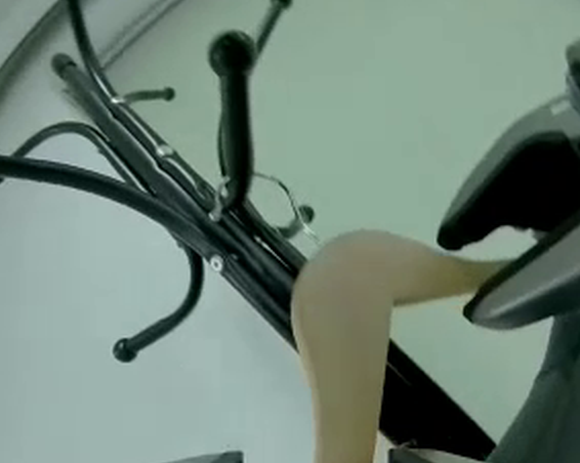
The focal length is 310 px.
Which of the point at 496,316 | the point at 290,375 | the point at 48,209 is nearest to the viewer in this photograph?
the point at 496,316

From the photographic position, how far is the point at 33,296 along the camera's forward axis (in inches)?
27.56

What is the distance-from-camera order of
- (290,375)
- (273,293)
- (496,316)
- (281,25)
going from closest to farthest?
(496,316)
(273,293)
(290,375)
(281,25)

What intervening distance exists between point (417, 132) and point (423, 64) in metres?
0.236

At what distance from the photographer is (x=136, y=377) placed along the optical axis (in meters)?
0.575

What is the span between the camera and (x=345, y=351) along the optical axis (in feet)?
0.336

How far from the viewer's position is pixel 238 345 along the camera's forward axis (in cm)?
53.3

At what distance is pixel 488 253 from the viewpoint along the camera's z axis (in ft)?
2.065

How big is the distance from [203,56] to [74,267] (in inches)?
29.85

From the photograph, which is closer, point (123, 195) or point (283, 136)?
point (123, 195)

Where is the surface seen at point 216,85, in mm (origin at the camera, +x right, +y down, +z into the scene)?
(-226, -453, 939)

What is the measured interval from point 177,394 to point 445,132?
2.878 ft

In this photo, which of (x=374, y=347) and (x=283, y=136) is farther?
(x=283, y=136)

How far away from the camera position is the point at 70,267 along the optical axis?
68.1cm

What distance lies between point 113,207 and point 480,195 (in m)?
0.728

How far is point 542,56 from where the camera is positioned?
75.5cm

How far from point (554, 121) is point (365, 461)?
0.187 meters

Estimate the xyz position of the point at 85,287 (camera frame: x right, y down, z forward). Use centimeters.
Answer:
(-48.3, 11.3, 65.7)

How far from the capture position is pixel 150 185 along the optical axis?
248mm

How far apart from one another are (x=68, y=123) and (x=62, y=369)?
637mm

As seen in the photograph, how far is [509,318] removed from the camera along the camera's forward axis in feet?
0.398

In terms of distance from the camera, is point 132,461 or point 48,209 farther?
point 48,209

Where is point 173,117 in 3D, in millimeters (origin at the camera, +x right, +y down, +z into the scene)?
(-358, -357, 942)
